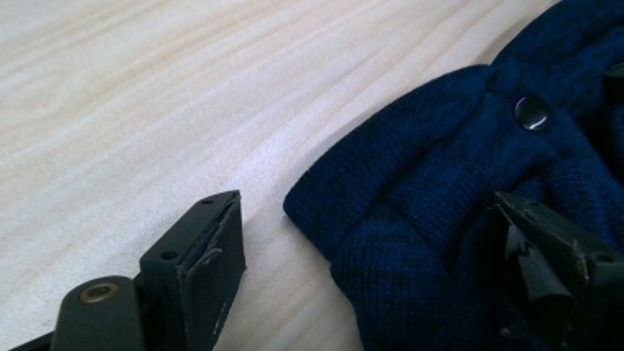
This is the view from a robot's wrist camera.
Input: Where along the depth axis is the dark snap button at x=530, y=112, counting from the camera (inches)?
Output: 4 in
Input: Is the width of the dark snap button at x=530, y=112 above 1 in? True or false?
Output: false
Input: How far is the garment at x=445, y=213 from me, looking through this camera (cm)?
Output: 9 cm
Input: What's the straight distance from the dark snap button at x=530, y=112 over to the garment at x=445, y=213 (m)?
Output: 0.04 m
